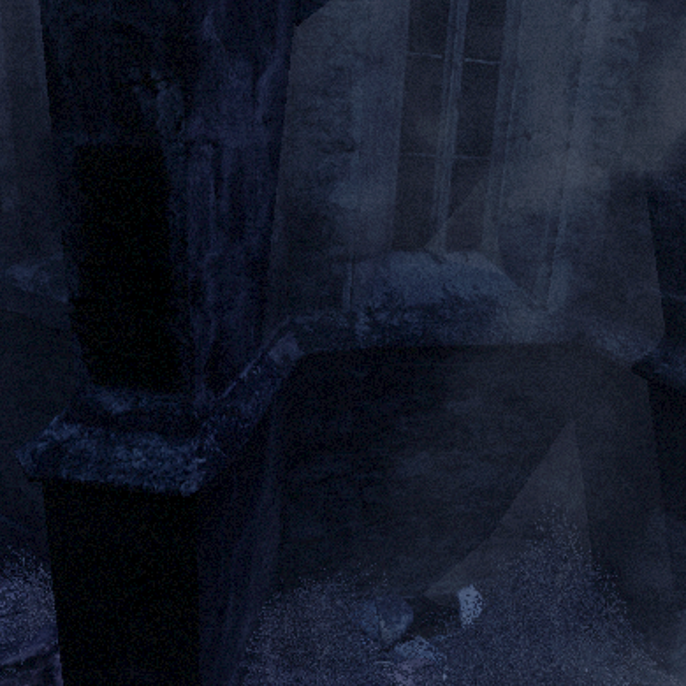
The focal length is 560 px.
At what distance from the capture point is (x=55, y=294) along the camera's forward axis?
4.22m

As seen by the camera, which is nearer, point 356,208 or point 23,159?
point 356,208

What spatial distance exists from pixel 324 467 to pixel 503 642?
5.99 feet

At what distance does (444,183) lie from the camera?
153 inches

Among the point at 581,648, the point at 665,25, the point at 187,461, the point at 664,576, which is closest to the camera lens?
the point at 187,461

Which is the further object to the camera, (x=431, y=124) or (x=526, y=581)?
(x=526, y=581)

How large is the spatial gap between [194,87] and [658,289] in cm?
296

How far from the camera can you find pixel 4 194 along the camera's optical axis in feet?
15.2

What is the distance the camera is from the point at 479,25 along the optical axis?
3.49m

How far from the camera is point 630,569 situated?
12.7ft

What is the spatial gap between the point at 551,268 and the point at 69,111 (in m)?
2.92

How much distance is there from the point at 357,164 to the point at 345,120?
265mm

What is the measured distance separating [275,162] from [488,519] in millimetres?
2914

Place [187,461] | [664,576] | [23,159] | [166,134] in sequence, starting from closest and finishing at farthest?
[166,134], [187,461], [664,576], [23,159]

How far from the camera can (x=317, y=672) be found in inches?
147

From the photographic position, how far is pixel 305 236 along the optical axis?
3.47 m

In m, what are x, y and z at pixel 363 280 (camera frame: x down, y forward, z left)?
(-0.43, 3.74, -0.15)

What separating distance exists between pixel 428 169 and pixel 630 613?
3.41 meters

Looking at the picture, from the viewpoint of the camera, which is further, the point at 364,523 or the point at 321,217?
the point at 364,523

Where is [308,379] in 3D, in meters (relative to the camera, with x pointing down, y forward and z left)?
(0.20, 3.59, 0.19)

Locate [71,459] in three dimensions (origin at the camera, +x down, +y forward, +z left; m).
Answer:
(0.43, 2.42, 1.03)

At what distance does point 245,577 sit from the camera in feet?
10.8

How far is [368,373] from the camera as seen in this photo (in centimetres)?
364
